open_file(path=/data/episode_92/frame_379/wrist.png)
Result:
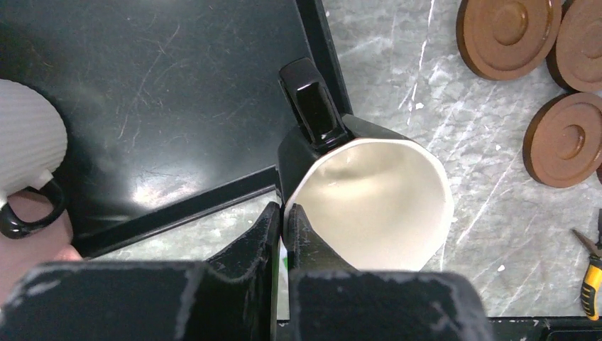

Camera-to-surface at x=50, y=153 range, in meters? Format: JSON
{"estimate_m": 0.239}
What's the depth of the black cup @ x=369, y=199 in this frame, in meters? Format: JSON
{"estimate_m": 0.182}
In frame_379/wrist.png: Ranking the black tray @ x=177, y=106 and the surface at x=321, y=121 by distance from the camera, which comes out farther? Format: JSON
{"estimate": "black tray @ x=177, y=106"}
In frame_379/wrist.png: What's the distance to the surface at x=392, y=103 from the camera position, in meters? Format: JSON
{"estimate_m": 0.307}
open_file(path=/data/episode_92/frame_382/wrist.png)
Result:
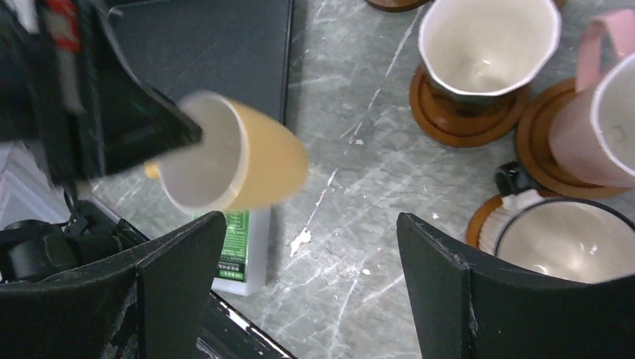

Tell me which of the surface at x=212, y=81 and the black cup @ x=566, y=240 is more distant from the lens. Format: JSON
{"estimate": "surface at x=212, y=81"}
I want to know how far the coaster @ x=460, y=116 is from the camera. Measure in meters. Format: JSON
{"estimate_m": 0.316}
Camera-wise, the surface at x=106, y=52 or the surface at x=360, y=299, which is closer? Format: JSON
{"estimate": "surface at x=106, y=52"}
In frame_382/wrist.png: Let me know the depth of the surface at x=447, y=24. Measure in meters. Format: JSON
{"estimate_m": 0.230}
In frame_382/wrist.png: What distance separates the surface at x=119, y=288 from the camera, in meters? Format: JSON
{"estimate_m": 0.074}
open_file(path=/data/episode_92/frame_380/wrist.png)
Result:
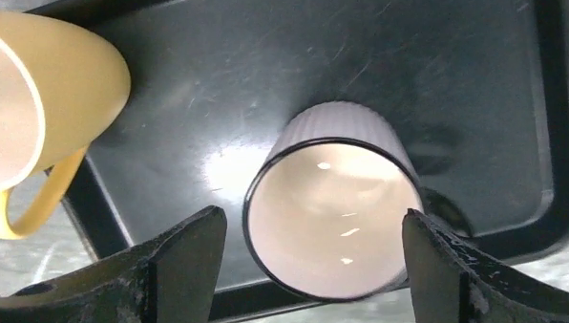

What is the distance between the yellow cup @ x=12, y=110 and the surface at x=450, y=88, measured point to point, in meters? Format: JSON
{"estimate_m": 0.262}
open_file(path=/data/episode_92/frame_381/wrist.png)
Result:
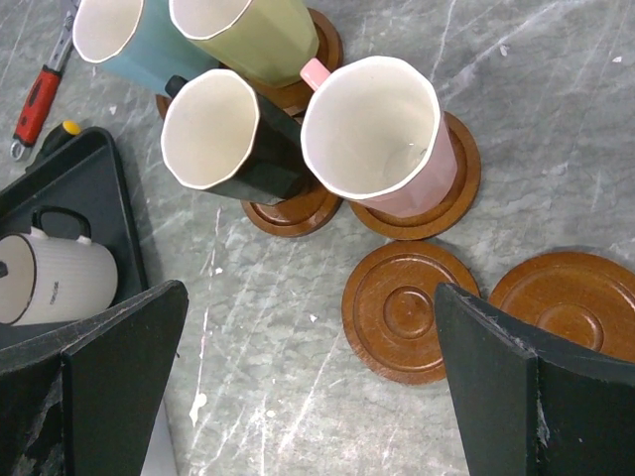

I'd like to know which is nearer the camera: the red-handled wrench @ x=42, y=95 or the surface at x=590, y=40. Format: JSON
{"estimate": "surface at x=590, y=40"}
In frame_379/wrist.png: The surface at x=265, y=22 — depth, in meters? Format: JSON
{"estimate_m": 0.267}
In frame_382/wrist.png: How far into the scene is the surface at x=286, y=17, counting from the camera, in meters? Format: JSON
{"estimate_m": 0.394}
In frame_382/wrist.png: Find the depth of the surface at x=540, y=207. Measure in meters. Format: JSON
{"estimate_m": 0.215}
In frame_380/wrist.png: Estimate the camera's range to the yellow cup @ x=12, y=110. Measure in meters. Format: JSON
{"estimate_m": 0.251}
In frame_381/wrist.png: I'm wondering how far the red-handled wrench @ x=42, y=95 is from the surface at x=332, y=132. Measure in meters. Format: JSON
{"estimate_m": 0.489}
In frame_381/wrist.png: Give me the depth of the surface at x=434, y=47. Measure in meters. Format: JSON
{"estimate_m": 0.354}
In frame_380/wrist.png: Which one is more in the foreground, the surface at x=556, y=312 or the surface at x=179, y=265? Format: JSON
{"estimate": "surface at x=556, y=312"}
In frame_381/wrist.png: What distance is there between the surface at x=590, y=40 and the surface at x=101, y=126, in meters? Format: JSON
{"estimate_m": 0.514}
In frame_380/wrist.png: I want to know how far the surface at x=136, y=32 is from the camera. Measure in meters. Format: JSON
{"estimate_m": 0.276}
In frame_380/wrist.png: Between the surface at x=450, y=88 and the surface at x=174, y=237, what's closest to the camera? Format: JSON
{"estimate": "surface at x=174, y=237"}
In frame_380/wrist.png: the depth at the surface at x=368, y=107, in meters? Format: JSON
{"estimate_m": 0.270}
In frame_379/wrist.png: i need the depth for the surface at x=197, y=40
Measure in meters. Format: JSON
{"estimate_m": 0.261}
